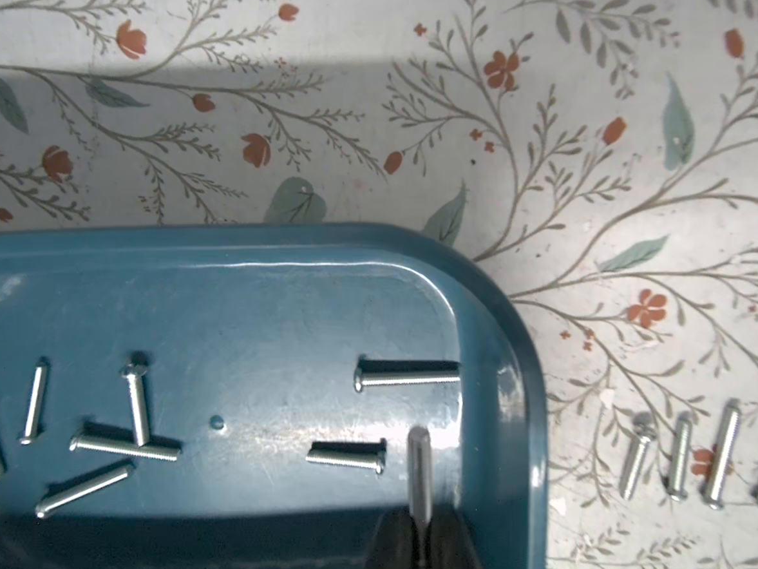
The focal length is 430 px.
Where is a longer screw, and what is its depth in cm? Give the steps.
Location: (133, 372)
Edge pixels: (133, 362), (137, 446)
Size in pixels = √((137 − 133)² + (446 − 362)²) = 84 px
True size ≈ 3.6 cm
Distance from the camera = focal length × true size / size in pixels = 430 × 3.6 / 84 = 18.4 cm
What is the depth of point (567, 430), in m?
0.192
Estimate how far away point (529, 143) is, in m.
0.169
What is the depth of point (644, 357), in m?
0.186
